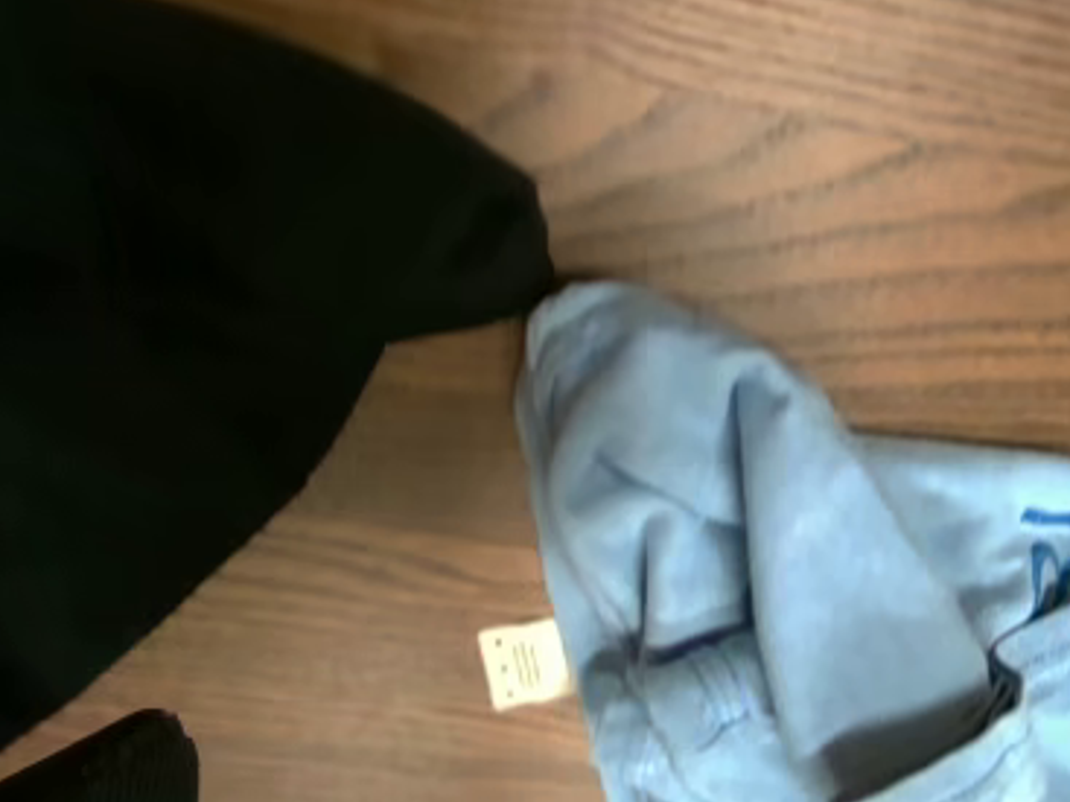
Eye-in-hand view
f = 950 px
Measured across, the little white tag at pixel (520, 648) comes to two centimetres.
Along the camera's viewing axis, the blue fabric at pixel (876, 616) is twenty-three centimetres out.
From the viewpoint of this photo, the little white tag at pixel (520, 648) is twenty-seven centimetres away.
